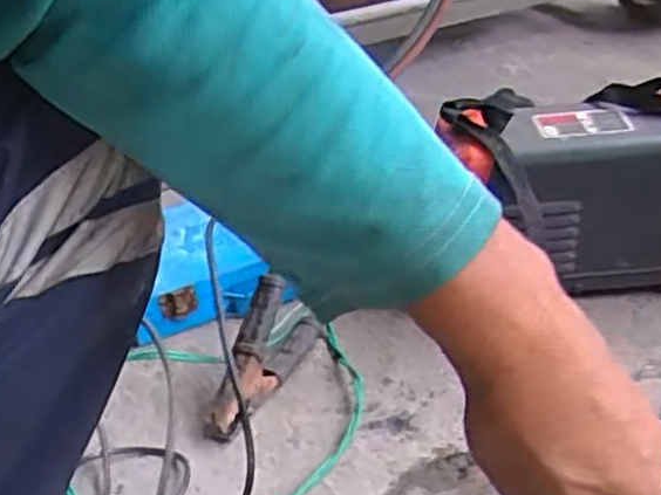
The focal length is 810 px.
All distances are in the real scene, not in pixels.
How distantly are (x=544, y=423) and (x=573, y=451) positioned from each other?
0.02 m

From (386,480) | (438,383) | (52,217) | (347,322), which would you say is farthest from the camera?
(347,322)

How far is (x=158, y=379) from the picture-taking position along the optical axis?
71.4 cm

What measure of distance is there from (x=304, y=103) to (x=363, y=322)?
50.4cm

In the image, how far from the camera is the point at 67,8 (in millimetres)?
269

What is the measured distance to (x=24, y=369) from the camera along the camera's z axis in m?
0.33

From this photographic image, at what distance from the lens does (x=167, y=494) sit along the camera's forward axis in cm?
61.1

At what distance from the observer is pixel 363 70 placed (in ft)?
0.99

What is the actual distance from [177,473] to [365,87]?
1.381 feet

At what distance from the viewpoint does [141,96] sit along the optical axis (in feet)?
0.93

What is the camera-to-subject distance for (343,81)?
29.2 centimetres

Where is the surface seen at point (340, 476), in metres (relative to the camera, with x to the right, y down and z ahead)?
(0.007, 0.172, 0.604)

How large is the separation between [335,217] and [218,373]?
0.44 meters

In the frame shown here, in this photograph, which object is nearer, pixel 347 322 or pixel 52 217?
pixel 52 217

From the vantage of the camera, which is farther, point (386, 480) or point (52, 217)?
point (386, 480)

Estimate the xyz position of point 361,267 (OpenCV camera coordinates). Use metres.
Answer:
(0.012, 0.007, 0.302)

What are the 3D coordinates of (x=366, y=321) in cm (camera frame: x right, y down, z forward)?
(3.4, 7.0, 77.2)

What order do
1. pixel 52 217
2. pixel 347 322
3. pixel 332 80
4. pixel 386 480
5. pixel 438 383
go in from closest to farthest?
pixel 332 80
pixel 52 217
pixel 386 480
pixel 438 383
pixel 347 322

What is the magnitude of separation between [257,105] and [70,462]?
0.20 m

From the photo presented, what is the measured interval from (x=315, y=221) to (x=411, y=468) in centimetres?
36.7

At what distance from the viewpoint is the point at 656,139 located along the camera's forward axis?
0.69 metres

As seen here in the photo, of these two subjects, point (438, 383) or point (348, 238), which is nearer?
point (348, 238)

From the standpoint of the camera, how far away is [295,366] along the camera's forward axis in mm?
711
